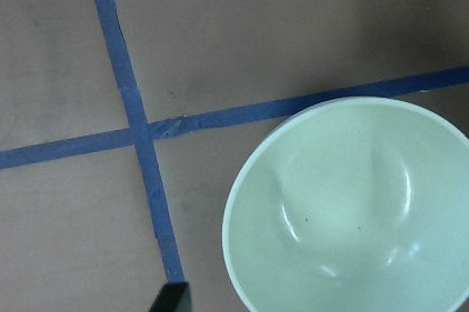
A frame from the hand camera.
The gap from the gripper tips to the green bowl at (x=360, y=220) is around fifteen centimetres.
